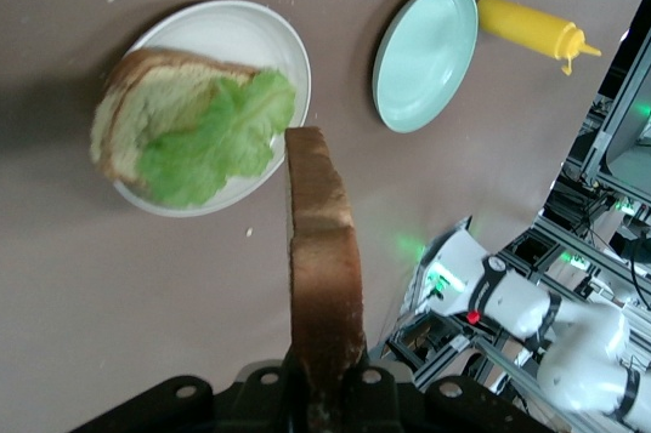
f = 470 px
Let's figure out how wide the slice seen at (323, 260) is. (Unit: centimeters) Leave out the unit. 1.7
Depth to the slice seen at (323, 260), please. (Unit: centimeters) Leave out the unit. 11.5
